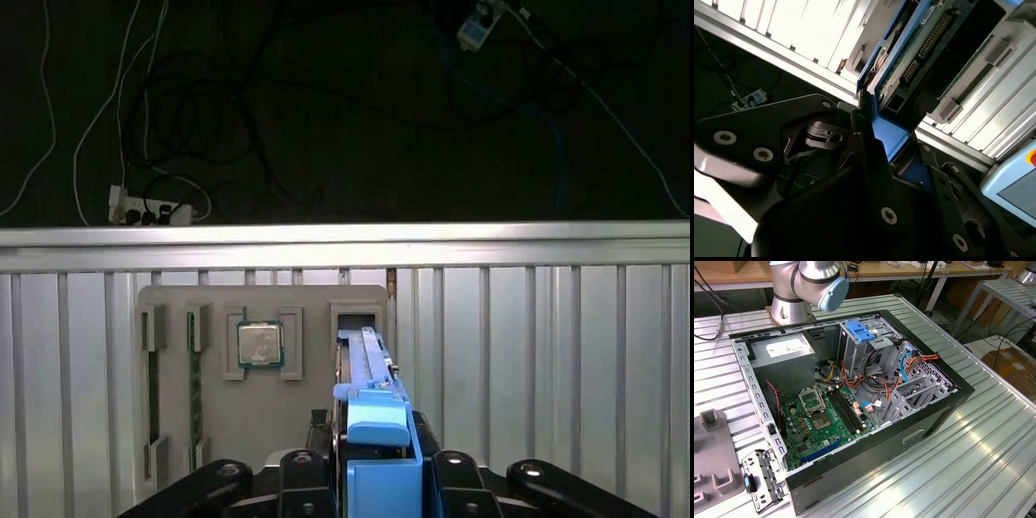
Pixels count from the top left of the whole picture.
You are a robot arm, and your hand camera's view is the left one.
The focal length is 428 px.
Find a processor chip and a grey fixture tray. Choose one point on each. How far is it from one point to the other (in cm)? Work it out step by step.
Processor chip: at (260, 343), depth ~ 34.2 cm
Grey fixture tray: at (313, 309), depth ~ 35.5 cm
Gap across the image ~ 4.9 cm
Depth gap = 35.5 - 34.2 = 1.3 cm
Total distance = sqrt(gap across the image**2 + depth gap**2) = sqrt(4.9**2 + 1.3**2) = 5.1 cm
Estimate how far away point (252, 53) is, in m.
1.177
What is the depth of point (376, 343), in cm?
21.4
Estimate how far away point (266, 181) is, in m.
1.187
